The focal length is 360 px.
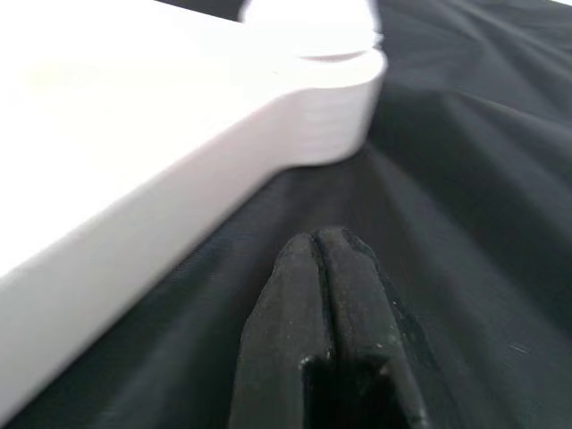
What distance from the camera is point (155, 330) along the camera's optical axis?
0.092m

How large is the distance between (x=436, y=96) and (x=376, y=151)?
43 millimetres

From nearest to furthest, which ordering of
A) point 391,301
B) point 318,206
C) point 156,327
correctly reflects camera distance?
point 391,301
point 156,327
point 318,206

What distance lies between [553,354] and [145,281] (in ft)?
0.367

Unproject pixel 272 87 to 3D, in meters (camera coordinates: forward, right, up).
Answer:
(0.119, -0.005, 0.041)

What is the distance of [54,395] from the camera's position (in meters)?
0.081

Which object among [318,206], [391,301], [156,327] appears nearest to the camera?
[391,301]

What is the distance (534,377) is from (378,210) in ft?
0.217

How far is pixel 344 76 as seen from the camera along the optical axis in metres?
0.137

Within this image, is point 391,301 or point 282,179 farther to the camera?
point 282,179

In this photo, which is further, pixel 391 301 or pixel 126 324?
pixel 126 324

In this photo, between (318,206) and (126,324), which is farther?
(318,206)

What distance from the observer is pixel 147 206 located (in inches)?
3.31

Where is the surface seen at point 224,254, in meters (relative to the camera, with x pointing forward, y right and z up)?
(0.110, -0.019, -0.013)

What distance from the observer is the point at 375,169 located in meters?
0.153

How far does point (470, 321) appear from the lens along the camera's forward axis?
0.103 meters

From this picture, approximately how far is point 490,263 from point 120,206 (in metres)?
0.114

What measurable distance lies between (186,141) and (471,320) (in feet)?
0.307

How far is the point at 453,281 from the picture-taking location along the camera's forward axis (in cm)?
11.4

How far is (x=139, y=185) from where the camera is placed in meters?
0.082

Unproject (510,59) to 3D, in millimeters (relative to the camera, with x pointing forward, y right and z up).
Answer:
(223, 139, 93)

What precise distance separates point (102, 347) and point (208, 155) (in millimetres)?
55

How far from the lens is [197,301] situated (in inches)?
3.81
